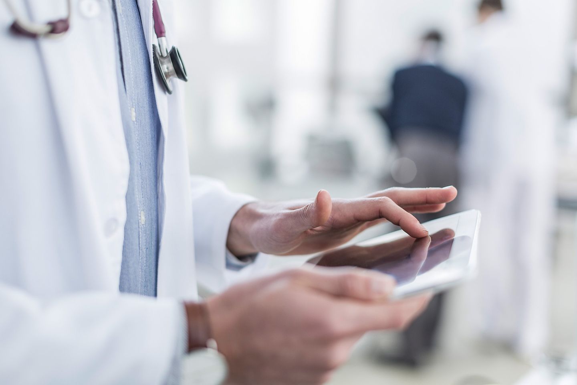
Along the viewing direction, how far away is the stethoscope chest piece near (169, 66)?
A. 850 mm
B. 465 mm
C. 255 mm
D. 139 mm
A.
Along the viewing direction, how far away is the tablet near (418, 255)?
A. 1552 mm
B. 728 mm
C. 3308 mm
B.
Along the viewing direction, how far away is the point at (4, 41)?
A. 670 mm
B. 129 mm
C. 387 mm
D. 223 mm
A.
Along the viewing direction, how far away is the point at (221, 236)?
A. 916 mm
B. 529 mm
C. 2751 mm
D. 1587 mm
A.
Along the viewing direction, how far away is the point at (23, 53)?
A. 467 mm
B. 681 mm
B.
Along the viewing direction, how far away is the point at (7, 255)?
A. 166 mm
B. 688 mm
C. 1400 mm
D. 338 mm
B.
